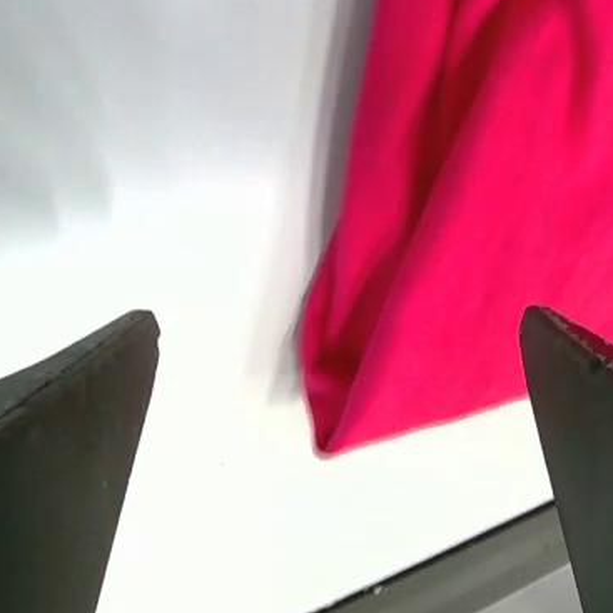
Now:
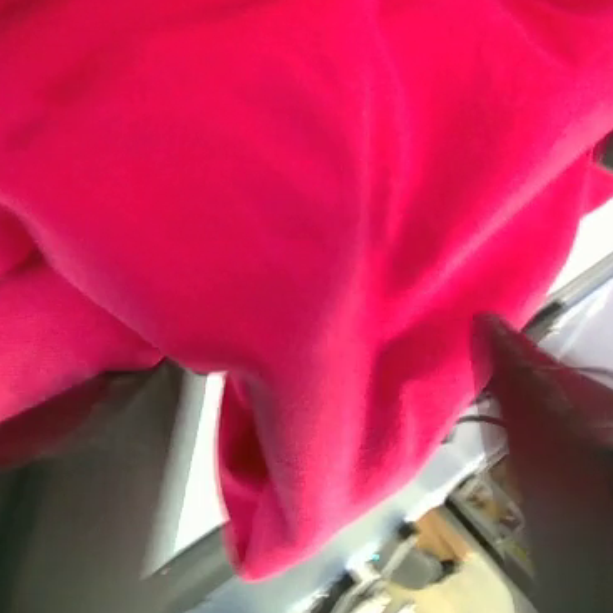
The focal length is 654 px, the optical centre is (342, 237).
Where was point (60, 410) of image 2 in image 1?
on the gripper
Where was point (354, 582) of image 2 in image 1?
out of view
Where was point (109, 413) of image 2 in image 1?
on the gripper
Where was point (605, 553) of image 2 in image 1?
on the gripper
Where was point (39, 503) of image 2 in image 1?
on the gripper
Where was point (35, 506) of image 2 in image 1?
on the gripper
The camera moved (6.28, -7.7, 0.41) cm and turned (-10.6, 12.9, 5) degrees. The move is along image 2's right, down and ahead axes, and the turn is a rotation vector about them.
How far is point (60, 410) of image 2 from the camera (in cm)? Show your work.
In image 1: it moves with the camera, so can't triangulate
Depth ≈ 9.1 cm
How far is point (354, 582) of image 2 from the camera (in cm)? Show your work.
In image 1: out of view, so can't triangulate
Depth ≈ 94.2 cm
